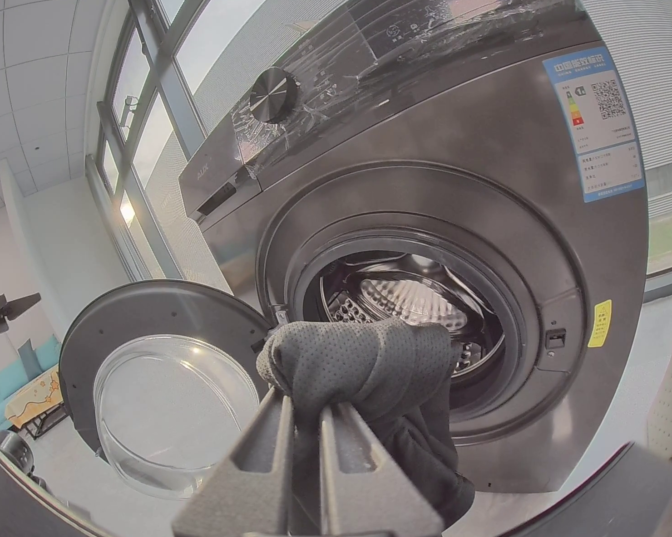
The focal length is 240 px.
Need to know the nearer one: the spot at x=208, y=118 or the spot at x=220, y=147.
the spot at x=220, y=147
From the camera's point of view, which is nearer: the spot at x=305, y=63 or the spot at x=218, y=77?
Should be the spot at x=305, y=63.
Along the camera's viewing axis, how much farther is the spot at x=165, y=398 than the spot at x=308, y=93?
Something like 10.1 centimeters.
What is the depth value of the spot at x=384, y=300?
That's 65.9 centimeters.
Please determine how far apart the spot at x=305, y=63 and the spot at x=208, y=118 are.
I get 135.9 centimeters.
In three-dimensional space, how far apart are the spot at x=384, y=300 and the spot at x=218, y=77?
Around 140.2 centimeters.
